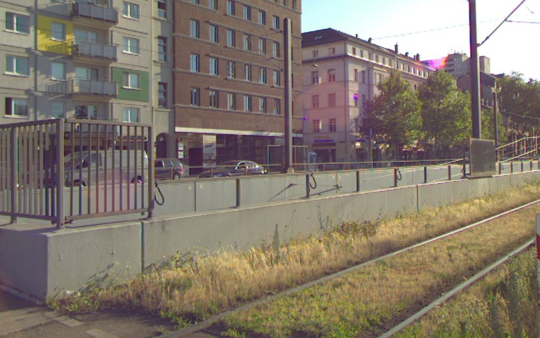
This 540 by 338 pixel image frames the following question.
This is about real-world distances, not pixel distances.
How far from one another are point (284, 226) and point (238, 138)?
45054 mm

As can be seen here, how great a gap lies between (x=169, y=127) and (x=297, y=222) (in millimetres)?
38617

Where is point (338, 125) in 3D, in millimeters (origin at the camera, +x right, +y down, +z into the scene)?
(9548, -5891, 73586)

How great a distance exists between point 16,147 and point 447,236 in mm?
7199

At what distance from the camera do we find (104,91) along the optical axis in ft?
134

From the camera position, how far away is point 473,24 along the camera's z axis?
60.3ft

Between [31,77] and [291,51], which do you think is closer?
[31,77]

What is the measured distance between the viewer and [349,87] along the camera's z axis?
73.3m

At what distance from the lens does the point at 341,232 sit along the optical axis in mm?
9450

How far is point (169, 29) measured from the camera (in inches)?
1823

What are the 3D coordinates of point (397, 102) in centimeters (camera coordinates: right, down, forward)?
(1625, -820, 6752)

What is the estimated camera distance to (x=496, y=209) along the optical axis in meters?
14.3

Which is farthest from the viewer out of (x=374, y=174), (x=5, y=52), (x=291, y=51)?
(x=291, y=51)

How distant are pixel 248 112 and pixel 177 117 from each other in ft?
33.8

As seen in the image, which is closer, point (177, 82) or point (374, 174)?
point (374, 174)

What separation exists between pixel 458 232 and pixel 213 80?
4265 centimetres

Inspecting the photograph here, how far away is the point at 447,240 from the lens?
8995mm

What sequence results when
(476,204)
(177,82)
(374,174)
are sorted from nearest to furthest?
(476,204)
(374,174)
(177,82)

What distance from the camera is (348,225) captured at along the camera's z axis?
9457mm

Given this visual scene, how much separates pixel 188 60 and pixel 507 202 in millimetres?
36768

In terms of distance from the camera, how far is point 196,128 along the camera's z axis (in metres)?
48.8

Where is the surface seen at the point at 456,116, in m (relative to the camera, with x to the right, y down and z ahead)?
(27.89, -7.61, 79.19)

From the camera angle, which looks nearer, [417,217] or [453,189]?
[417,217]
